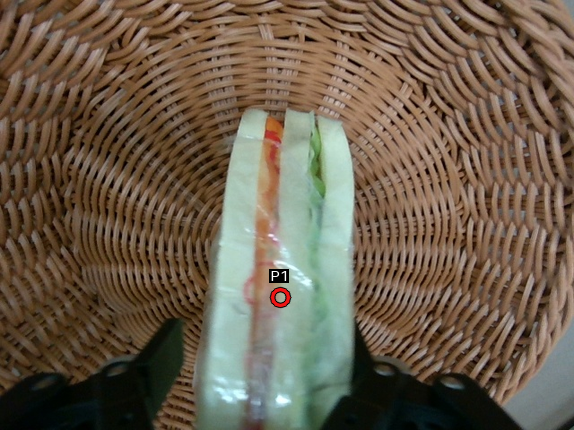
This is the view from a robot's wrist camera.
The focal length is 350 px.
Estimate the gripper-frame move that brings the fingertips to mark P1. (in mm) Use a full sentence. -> The three-part move needed to put the fingertips on mark P1 is 9 millimetres to the right, 36 millimetres up and 47 millimetres back.
